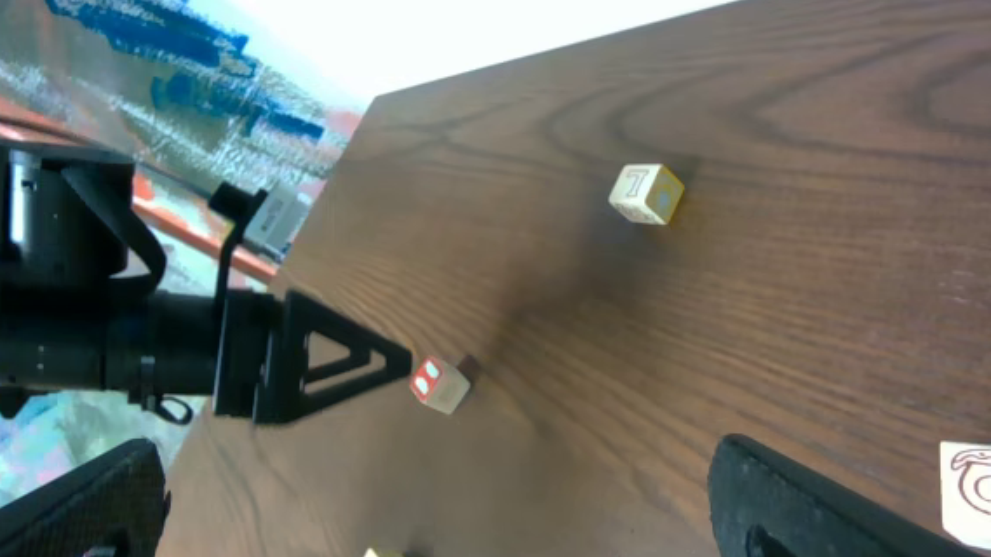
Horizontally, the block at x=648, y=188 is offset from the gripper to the right.
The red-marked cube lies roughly 13.5 in from the fingertips.
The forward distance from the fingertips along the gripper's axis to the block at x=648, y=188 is 11.0 in.
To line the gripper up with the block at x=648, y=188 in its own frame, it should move 5.4 in to the right and 1.1 in down.
